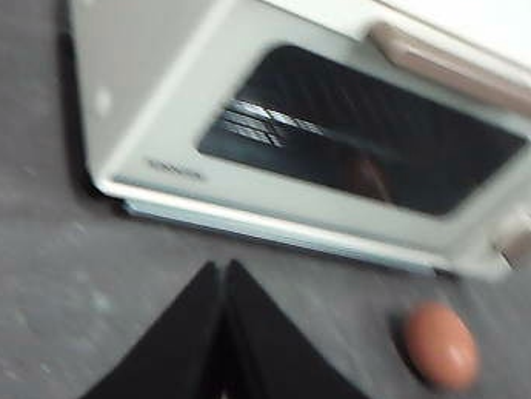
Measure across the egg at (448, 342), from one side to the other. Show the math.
Physical size: about 4.5 cm
Opposite edges: (414, 365), (468, 330)
Size in pixels = sqrt((468 - 414)^2 + (365 - 330)^2) = 64 px
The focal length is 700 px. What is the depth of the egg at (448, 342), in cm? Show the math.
Depth = focal length * physical size / size in pixels = 700 * 4.5 / 64 = 49.2 cm
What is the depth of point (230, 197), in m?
0.440
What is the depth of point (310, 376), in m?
0.080
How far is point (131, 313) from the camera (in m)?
0.387
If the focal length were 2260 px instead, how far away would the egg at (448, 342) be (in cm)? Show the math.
Depth = focal length * physical size / size in pixels = 2260 * 4.5 / 64 = 158.9 cm
